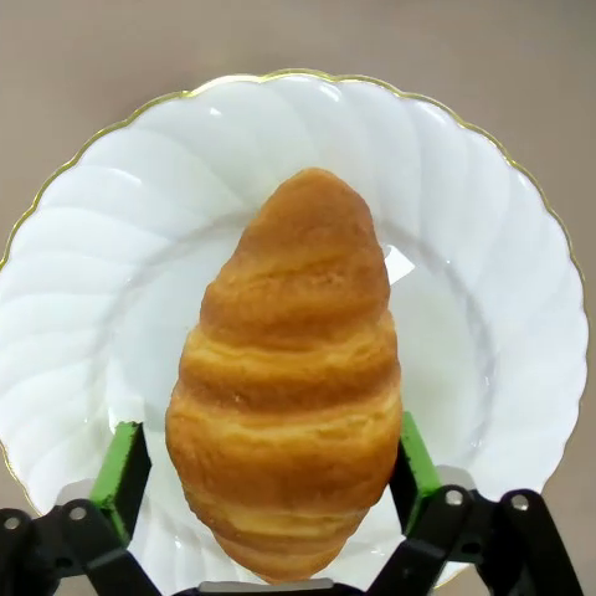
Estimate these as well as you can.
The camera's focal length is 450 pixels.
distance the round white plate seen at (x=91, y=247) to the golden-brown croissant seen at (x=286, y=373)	0.070 meters
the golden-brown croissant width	0.061 meters
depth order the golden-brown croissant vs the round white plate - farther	The round white plate
